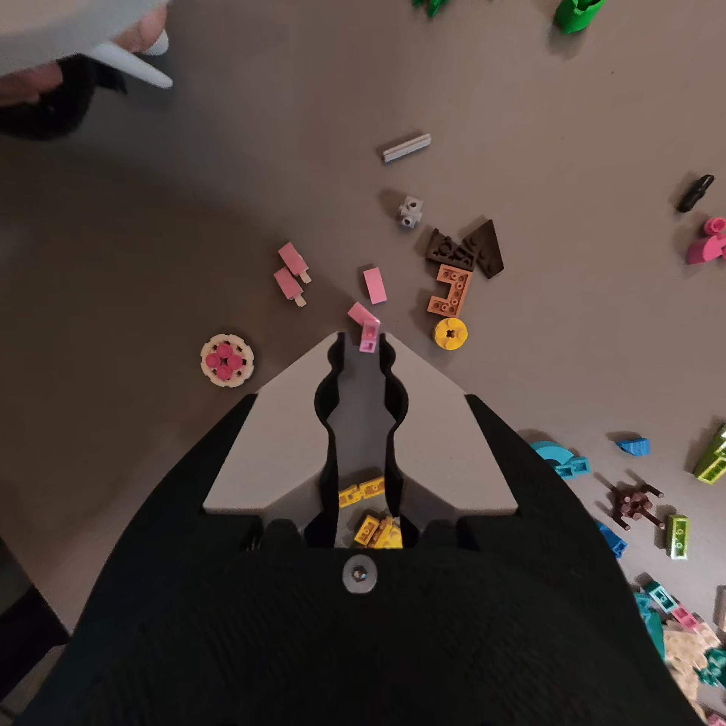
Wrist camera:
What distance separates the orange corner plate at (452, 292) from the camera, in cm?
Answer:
15.3 cm
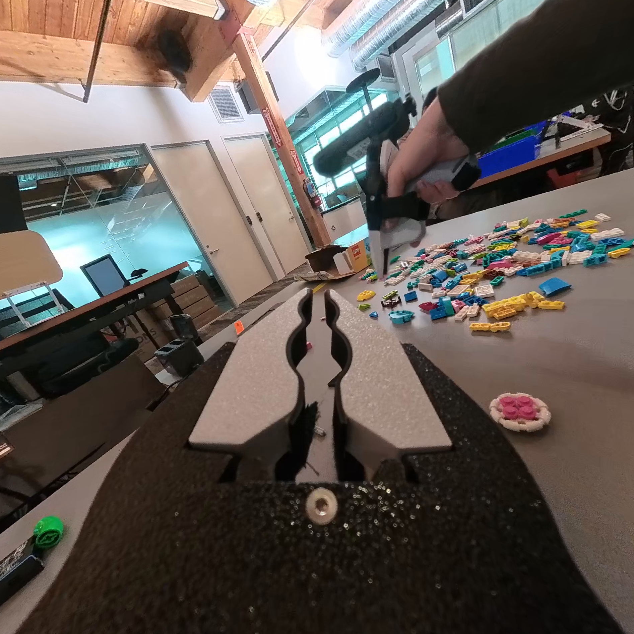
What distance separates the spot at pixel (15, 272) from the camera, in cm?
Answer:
113.7 cm
